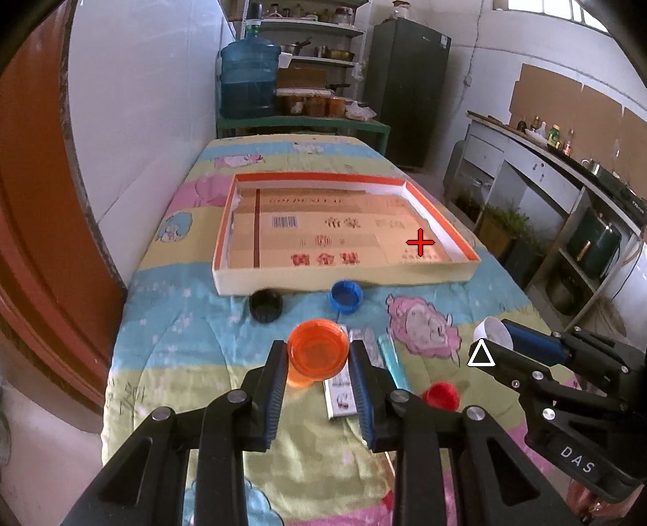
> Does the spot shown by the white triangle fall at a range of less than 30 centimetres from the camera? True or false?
True
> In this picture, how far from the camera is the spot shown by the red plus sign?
33.8 centimetres
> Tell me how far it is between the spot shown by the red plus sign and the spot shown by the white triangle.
23.4 centimetres
